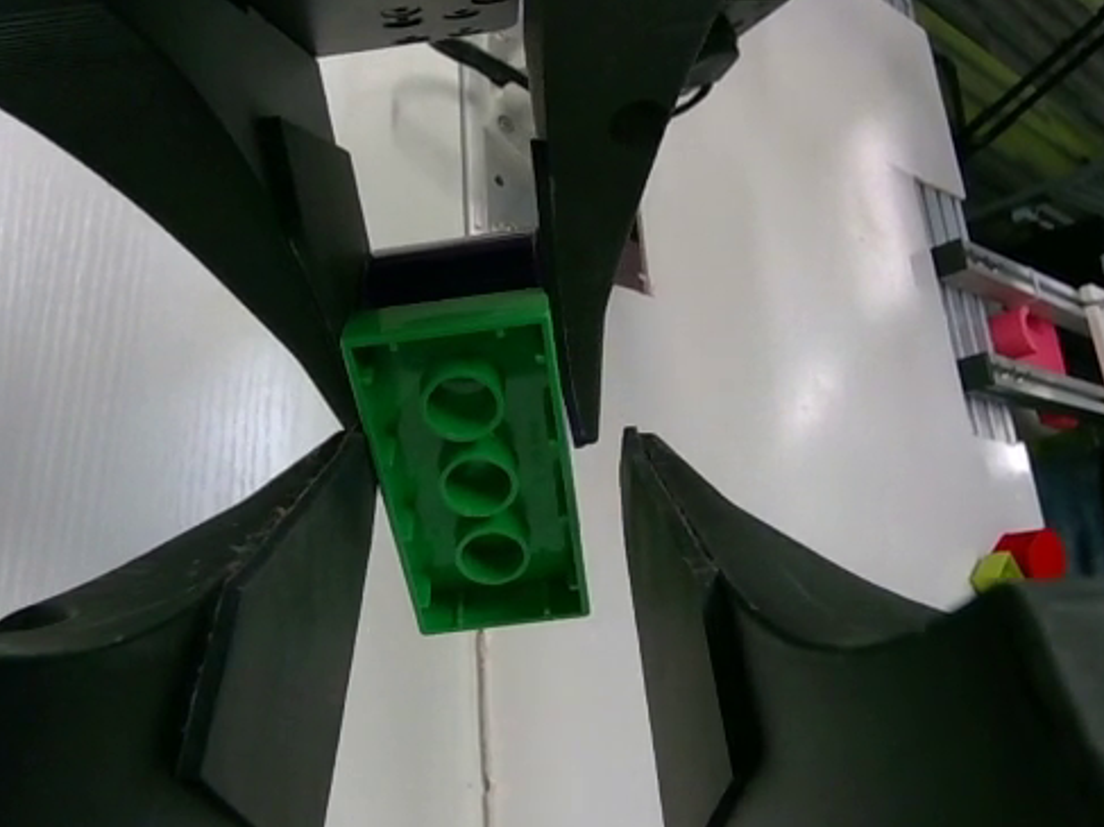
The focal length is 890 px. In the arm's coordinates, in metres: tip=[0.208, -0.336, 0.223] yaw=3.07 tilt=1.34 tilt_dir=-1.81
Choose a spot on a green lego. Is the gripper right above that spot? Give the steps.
Green lego: pixel (459, 381)
Spot straight below the gripper: (494, 453)
Offset right in the image ≈ -0.009 m
Offset up in the image ≈ 0.009 m
Image right, in the arm's axes = (cos(yaw), sin(yaw)) = (cos(3.07), sin(3.07)) = (-0.997, 0.072)
Image up, in the arm's axes = (-sin(yaw), cos(yaw)) = (-0.072, -0.997)
Move = offset right * image right + offset up * image up = -0.009 * (-0.997, 0.072) + 0.009 * (-0.072, -0.997) = (0.008, -0.010) m
New position = tip + move = (0.208, -0.336) + (0.008, -0.010) = (0.216, -0.346) m
Distance to move = sqrt(0.008^2 + (-0.010)^2) = 0.013 m
Lined up (within 0.02 m)? 0.013 < 0.02, so yes
